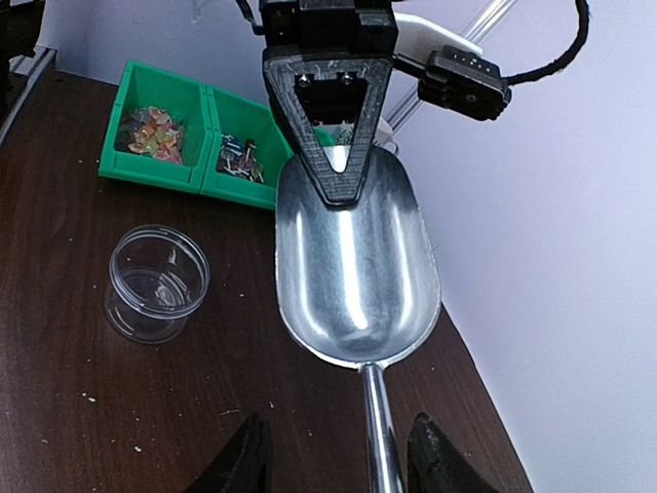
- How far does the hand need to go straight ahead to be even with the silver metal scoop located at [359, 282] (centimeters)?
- 6.2 cm.
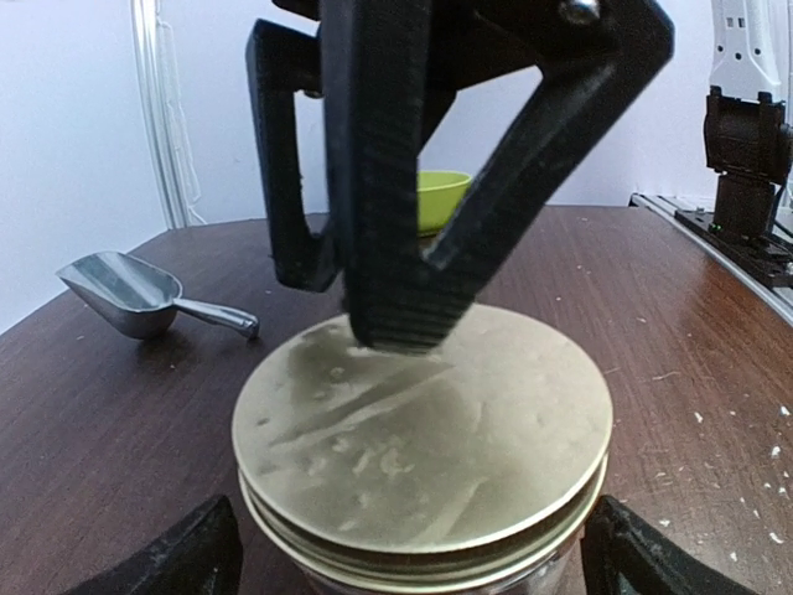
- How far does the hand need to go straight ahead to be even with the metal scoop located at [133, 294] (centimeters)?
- 18.2 cm.
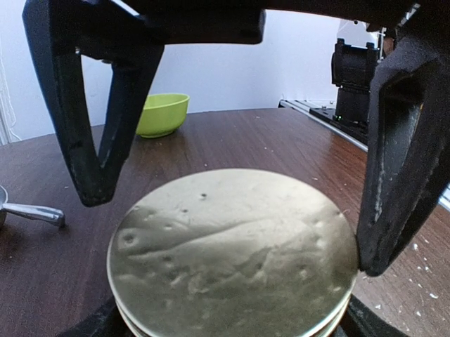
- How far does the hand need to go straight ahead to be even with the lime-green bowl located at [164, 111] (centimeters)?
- 25.7 cm.
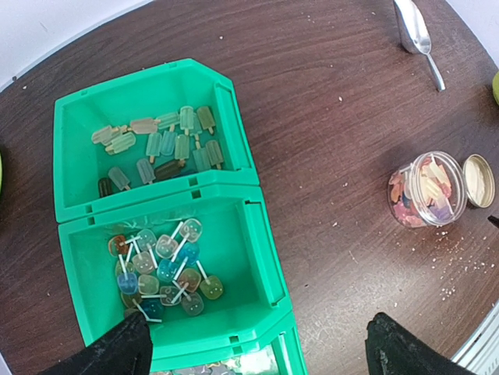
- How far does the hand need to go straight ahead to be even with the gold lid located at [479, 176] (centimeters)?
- 24.8 cm.
